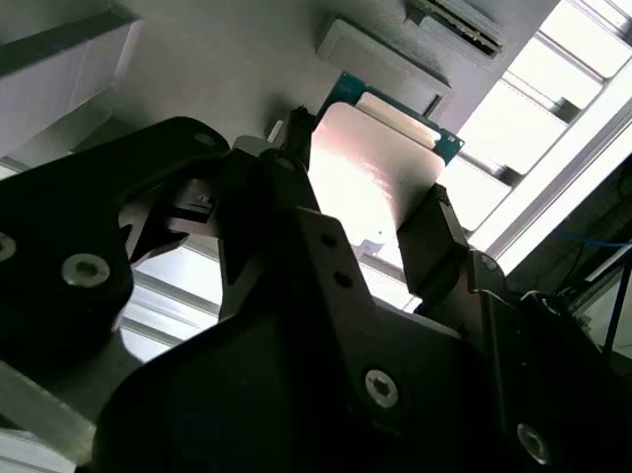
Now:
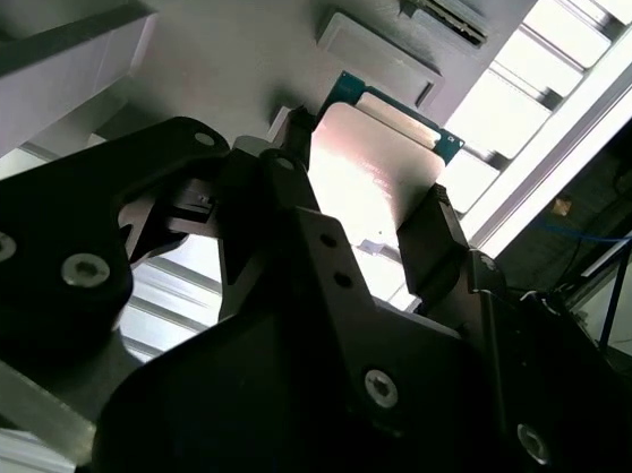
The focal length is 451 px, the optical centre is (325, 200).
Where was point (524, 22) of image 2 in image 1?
[541, 29]
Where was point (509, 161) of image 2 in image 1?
[521, 177]
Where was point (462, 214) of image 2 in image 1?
[473, 230]
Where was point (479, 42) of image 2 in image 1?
[493, 52]
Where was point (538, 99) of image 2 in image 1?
[553, 110]
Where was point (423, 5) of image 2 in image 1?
[431, 11]
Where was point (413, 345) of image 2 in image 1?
on the gripper
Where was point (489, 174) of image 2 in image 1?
[501, 190]
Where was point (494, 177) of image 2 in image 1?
[505, 193]
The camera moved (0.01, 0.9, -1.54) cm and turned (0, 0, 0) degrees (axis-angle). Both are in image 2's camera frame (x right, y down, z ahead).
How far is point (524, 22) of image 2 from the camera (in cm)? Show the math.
Same point in image 1: (541, 29)
Lens distortion: small
With the camera's turn undone = (541, 29) rotated by (0, 0, 0) degrees = (541, 29)
Parallax in x = 541 - 524 = 17 px
Pixels from centre = 541 - 325 = 216 px
Depth = (focal length * move right - pixels from centre * move ahead) / parallax = (451 * 0.01 - 216 * (-1.54)) / 17 = (4.51 - (-332.64)) / 17 = 337.15 / 17 = 19.8 cm
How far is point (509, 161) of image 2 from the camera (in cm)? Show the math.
Same point in image 1: (521, 177)
Lens distortion: small
With the camera's turn undone = (521, 177) rotated by (0, 0, 0) degrees = (521, 177)
Parallax in y = 177 - 161 = 16 px
Pixels from centre = 177 - 200 = -23 px
Depth = (focal length * move down - pixels from centre * move ahead) / parallax = (451 * 0.9 - (-23) * (-1.54)) / 16 = (405.9 - 35.42) / 16 = 370.48 / 16 = 23.2 cm
